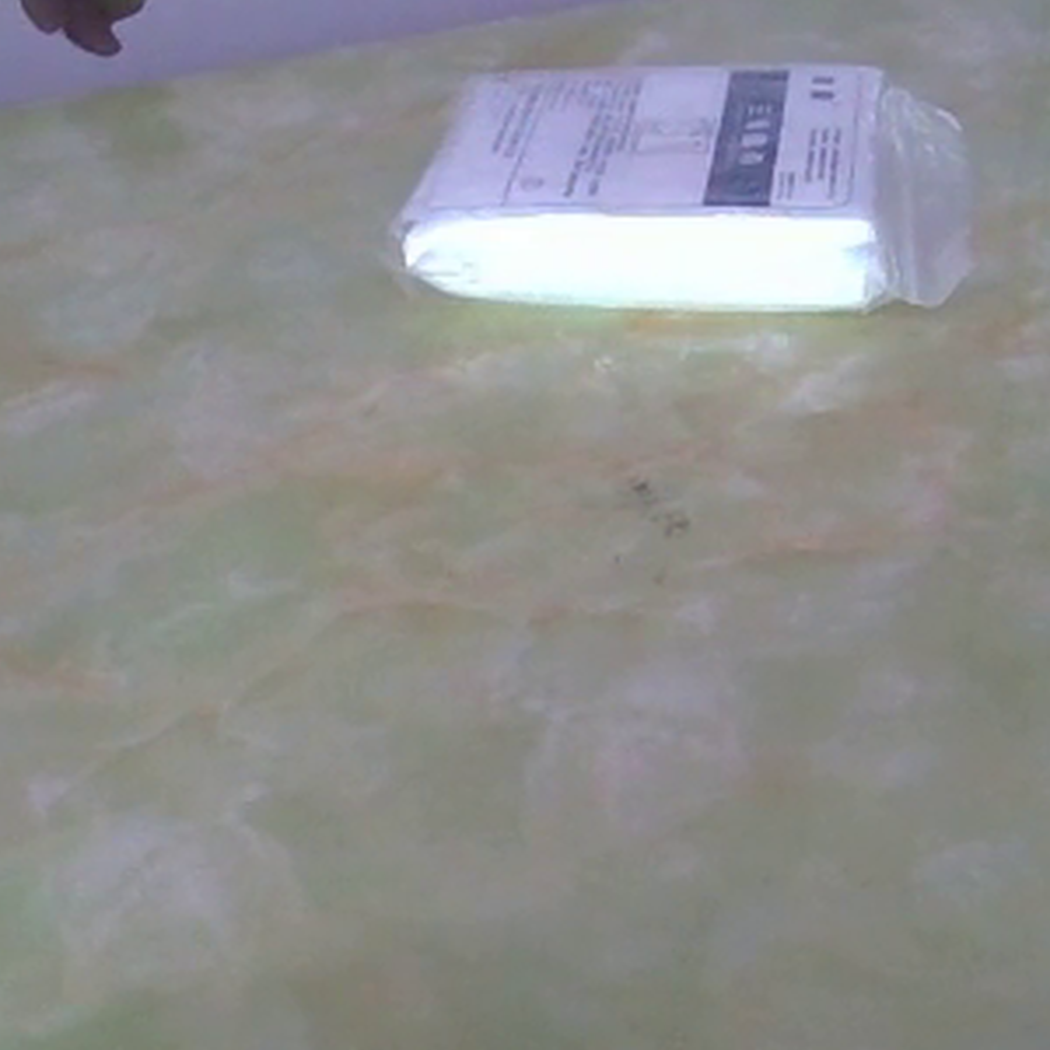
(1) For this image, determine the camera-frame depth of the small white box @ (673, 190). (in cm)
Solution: Approx. 28.3 centimeters.
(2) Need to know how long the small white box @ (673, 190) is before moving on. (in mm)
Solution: Approx. 123 millimeters.
